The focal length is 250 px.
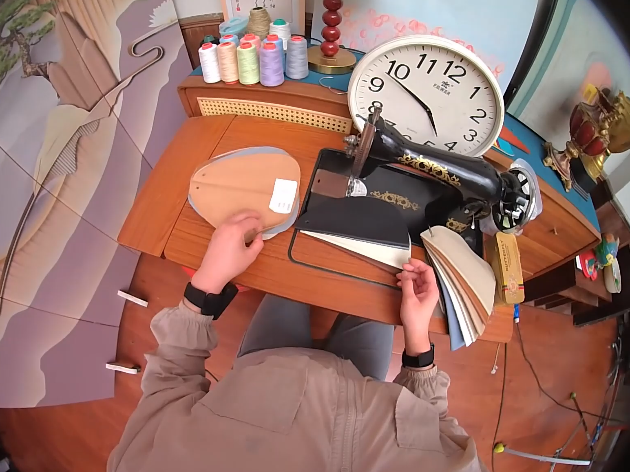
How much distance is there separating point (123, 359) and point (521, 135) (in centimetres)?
192.2

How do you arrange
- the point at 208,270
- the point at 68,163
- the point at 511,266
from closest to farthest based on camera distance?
the point at 208,270 < the point at 511,266 < the point at 68,163

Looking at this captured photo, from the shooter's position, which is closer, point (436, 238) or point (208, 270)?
point (208, 270)

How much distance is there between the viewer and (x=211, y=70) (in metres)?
0.473

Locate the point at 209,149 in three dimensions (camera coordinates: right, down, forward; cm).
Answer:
(-25.1, -21.1, 54.1)

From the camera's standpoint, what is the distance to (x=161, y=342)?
0.296m

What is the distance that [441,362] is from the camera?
3.601 feet

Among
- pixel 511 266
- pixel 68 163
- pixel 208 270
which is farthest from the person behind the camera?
pixel 68 163

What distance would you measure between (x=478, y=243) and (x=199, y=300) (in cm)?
59.5

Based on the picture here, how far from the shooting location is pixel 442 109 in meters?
0.407

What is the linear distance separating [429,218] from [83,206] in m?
1.108

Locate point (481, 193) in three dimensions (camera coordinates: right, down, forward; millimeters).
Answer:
(295, -76, 368)

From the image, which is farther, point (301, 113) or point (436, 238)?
point (301, 113)

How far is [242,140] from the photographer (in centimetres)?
54.9

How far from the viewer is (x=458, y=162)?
1.190 ft

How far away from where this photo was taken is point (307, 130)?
0.576m

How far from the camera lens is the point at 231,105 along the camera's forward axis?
58.0cm

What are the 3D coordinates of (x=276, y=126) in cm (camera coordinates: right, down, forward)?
(-9.0, -27.3, 57.4)

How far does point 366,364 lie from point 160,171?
0.705 meters

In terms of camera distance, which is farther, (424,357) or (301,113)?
(301,113)

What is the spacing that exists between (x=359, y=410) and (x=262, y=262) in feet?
1.007

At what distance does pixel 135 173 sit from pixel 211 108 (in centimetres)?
57.9

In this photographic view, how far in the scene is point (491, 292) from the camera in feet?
1.366
